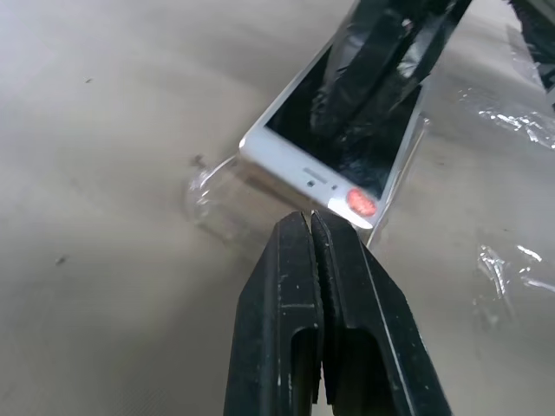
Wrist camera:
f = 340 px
Q1. what depth is pixel [523, 108] at
(in inches) Roughly is fine. Don't use digits.
A1. Eight inches.

Q2. How long would a straight line from pixel [59, 276] to pixel [209, 110] be in inches? Roughly is fine. Don't use digits.
A2. Three inches.

Q3. Depth order question: does pixel [284, 260] come after pixel [500, 302] going away from the camera?
A3. No.

Q4. how far apart pixel [283, 144] and pixel [500, 302]
(in inches) Roughly is fine. Don't use digits.
A4. Four inches.

Q5. Give me the range from the camera to pixel [283, 144]. (in inches) Roughly is fine. Don't use digits.
A5. Five inches.

Q6. Say which is nearer to the lens: pixel [209, 110] or pixel [108, 172].
A6. Pixel [108, 172].

